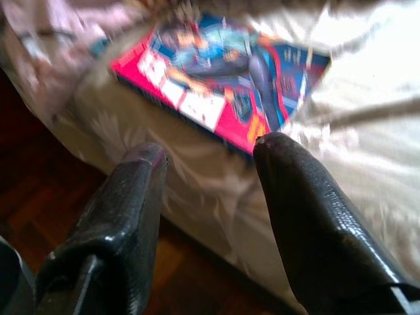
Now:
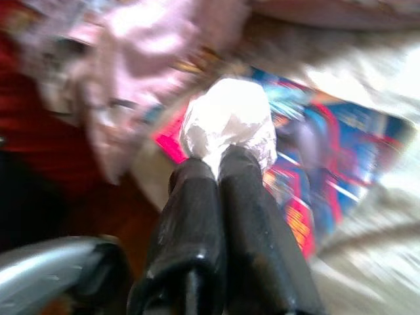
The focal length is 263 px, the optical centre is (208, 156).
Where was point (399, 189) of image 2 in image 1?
[321, 102]
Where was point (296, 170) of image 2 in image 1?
[252, 89]
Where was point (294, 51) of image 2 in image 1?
[235, 4]
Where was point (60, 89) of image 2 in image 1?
out of view
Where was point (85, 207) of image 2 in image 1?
out of view
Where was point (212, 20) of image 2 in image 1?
out of view
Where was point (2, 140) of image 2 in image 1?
out of view
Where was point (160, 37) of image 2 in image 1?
out of view
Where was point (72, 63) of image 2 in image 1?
out of view
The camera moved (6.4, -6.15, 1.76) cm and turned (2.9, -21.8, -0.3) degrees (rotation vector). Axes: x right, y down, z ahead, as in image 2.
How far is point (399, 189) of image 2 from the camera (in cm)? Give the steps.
Same point in image 1: (321, 102)
Lens distortion: small
Without the rotation = (321, 102) rotated by (-2.9, 21.8, 0.3) degrees = (469, 103)
Disparity in y = 103 - 189 = -86 px
Pixels from centre = 103 - 156 = -53 px
Depth = (focal length * move down - pixels from centre * move ahead) / disparity = (263 * (-6.15) - (-53) * 1.76) / (-86) = (-1617.45 - (-93.28)) / (-86) = -1524.17 / (-86) = 17.7 cm
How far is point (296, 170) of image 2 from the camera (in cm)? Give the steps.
Same point in image 1: (252, 89)
Lens distortion: small
Without the rotation = (252, 89) rotated by (-2.9, 21.8, 0.3) degrees = (367, 95)
Disparity in y = 95 - 170 = -75 px
Pixels from centre = 95 - 156 = -61 px
Depth = (focal length * move down - pixels from centre * move ahead) / disparity = (263 * (-6.15) - (-61) * 1.76) / (-75) = (-1617.45 - (-107.36)) / (-75) = -1510.09 / (-75) = 20.1 cm
